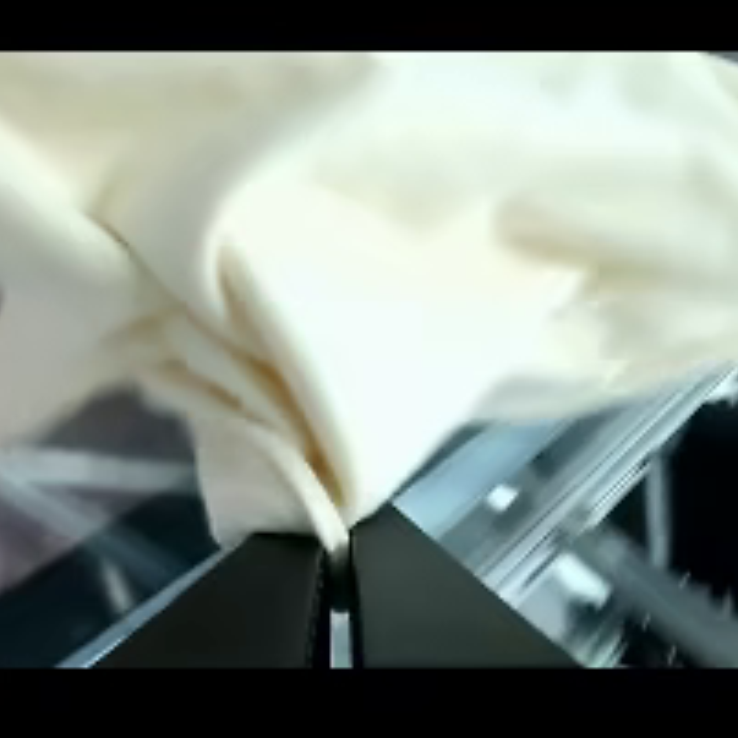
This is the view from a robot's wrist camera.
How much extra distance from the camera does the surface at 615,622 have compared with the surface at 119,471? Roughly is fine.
about 33 cm
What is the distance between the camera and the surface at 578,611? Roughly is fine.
about 64 cm
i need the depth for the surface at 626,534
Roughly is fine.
about 66 cm
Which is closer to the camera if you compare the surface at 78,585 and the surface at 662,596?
the surface at 78,585
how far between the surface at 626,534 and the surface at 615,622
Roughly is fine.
about 8 cm
